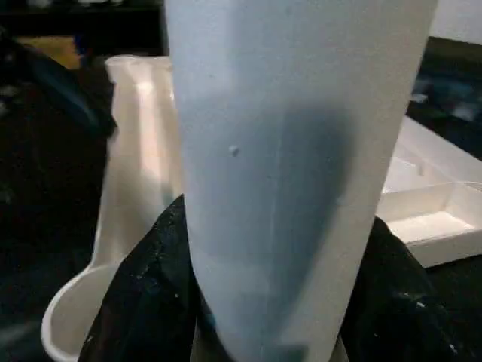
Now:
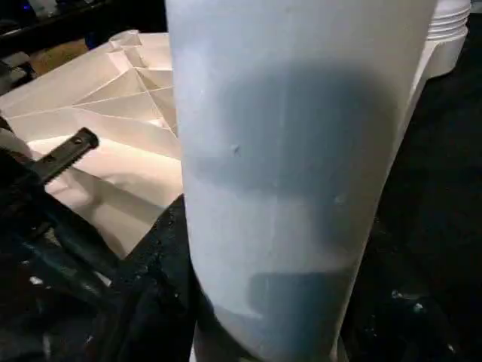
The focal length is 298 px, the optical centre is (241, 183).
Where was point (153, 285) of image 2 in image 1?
on the gripper
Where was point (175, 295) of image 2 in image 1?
on the gripper
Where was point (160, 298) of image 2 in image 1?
on the gripper
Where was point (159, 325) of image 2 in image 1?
on the gripper
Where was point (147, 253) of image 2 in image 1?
on the gripper
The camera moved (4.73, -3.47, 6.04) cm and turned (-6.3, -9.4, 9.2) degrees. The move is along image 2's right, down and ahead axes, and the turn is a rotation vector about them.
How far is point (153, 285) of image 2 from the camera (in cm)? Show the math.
Same point in image 1: it moves with the camera, so can't triangulate
Depth ~ 6.3 cm
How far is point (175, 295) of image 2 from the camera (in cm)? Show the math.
Same point in image 1: it moves with the camera, so can't triangulate
Depth ~ 6.5 cm
